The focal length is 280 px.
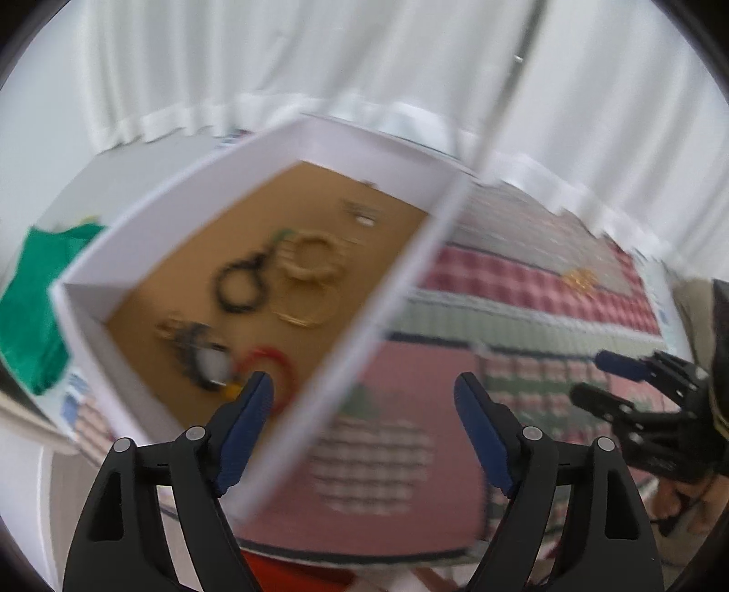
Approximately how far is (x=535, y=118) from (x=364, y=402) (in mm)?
598

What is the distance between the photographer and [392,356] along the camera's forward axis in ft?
0.940

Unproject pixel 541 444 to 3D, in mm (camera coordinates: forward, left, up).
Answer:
(63, -53, -42)

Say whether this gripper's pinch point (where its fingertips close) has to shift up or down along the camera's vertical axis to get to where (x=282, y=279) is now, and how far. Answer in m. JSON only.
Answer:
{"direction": "up", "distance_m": 0.060}

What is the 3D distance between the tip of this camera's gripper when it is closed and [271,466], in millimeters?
77

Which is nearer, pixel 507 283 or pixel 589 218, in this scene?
pixel 507 283

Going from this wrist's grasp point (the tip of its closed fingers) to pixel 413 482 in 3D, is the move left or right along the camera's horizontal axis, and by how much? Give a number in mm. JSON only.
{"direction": "right", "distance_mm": 47}

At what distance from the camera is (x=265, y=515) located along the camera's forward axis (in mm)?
181

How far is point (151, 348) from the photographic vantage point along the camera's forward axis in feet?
0.800

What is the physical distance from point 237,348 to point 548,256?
51.7 centimetres

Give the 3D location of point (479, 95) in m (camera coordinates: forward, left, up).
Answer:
(0.415, -0.234, 0.412)

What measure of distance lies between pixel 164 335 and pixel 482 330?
1.220ft

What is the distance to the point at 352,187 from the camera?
0.438 metres

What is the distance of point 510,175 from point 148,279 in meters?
0.708

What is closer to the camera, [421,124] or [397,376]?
[397,376]

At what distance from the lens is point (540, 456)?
0.059 meters

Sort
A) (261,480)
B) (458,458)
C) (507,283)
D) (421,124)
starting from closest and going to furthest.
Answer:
(261,480) < (458,458) < (507,283) < (421,124)

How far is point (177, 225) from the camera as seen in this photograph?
0.993 feet

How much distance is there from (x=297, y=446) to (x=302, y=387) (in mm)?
112

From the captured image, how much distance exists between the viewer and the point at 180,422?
211 mm

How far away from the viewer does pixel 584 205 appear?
516mm

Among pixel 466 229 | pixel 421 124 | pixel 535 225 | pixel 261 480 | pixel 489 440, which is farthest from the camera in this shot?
pixel 421 124

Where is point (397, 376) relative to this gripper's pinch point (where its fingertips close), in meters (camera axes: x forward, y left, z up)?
(0.145, -0.036, -0.041)

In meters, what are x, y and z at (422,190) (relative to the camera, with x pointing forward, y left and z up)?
(0.404, -0.093, 0.172)

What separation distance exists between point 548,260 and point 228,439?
53.0 cm

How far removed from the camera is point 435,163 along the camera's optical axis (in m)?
0.359

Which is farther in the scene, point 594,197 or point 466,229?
point 594,197
